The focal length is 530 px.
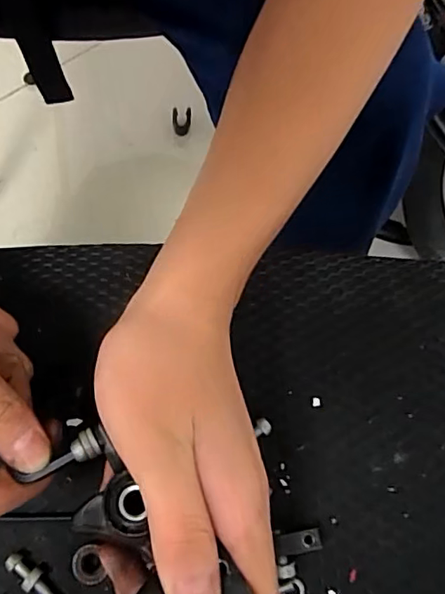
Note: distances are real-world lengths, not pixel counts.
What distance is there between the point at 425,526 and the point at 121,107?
2.741 feet

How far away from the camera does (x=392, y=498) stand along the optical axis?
0.28 meters

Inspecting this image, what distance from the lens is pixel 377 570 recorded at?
26.3cm

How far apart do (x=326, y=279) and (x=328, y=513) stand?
0.430 ft

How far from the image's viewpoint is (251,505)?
184 millimetres

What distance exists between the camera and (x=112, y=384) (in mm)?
186

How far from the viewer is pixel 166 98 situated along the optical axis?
36.21 inches

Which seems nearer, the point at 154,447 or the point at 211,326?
the point at 154,447

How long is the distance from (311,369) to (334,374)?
0.01m

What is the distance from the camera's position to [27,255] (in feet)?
1.04

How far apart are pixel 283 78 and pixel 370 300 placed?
0.14 metres

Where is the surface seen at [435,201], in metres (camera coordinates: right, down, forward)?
(0.282, -0.128, 0.748)

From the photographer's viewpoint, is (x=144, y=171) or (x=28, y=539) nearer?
(x=28, y=539)

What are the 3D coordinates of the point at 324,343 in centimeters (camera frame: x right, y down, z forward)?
(5.6, 2.6, 30.3)

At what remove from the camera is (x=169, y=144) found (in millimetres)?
922

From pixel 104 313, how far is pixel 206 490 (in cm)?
14.7

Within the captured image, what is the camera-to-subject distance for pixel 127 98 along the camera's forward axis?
3.029 ft

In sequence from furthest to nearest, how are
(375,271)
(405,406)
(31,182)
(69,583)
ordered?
(31,182)
(375,271)
(405,406)
(69,583)

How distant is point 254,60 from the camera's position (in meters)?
0.25

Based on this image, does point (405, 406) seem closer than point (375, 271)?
Yes

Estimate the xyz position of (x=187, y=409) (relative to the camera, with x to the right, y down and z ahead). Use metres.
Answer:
(-0.012, 0.039, 0.181)

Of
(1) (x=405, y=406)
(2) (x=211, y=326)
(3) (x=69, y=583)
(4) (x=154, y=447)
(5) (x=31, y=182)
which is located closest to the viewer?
(4) (x=154, y=447)
